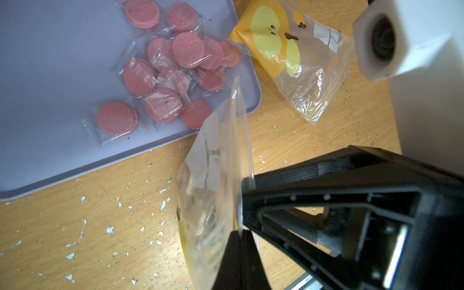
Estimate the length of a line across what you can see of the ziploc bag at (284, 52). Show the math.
Actual size ≈ 19.8 cm
Endpoints: (238, 22), (339, 87)
Apparent size = √((339 − 238)² + (87 − 22)²) = 120 px
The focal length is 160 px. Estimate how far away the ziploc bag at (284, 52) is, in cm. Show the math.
Depth = focal length × actual size ÷ apparent size = 160 × 19.8 ÷ 120 = 26.4 cm
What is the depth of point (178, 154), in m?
0.254
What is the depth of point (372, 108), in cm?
38.4
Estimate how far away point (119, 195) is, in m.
0.230
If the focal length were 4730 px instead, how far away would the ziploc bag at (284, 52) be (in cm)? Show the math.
Depth = focal length × actual size ÷ apparent size = 4730 × 19.8 ÷ 120 = 780.5 cm
